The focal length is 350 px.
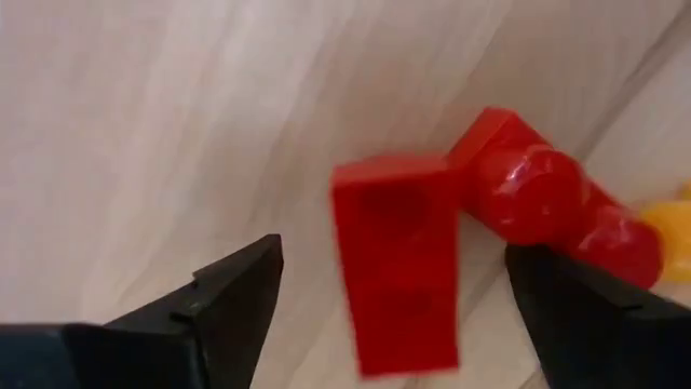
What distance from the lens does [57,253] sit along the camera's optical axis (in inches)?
5.29

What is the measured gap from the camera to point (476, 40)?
4.28 inches

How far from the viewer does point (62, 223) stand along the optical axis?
0.130m

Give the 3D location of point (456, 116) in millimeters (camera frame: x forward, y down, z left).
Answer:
(116, -27, -36)

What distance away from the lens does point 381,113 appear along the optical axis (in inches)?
4.58

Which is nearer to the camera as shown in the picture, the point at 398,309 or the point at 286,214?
the point at 398,309

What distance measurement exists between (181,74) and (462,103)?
0.092m

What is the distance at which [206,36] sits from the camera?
4.29 inches

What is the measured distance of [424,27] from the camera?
0.108 meters

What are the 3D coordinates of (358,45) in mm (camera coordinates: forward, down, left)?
(110, -48, -3)

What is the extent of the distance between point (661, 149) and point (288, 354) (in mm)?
161

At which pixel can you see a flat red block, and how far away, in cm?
(396,259), 8.6 cm

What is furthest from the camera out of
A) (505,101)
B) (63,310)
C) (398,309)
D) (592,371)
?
(63,310)

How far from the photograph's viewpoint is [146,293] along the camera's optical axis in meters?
0.140

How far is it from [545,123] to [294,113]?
0.278ft

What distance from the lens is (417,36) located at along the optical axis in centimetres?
10.8

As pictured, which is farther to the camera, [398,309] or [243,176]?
[243,176]

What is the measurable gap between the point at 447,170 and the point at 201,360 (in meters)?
0.062
